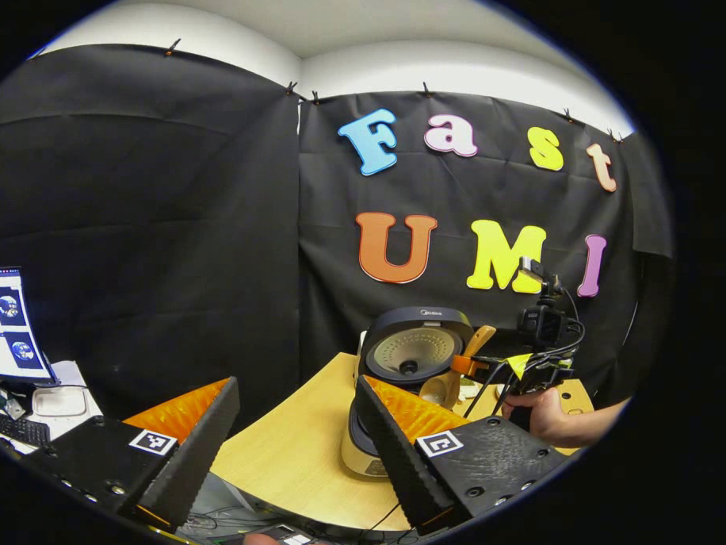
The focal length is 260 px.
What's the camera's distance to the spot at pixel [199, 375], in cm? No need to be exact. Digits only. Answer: 64
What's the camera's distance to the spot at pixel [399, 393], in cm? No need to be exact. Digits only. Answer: 13
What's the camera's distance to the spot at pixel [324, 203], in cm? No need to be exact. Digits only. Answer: 99
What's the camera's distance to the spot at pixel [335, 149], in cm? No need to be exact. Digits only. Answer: 96
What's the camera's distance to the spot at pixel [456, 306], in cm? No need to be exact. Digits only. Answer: 93
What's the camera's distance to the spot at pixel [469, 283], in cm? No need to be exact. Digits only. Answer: 91
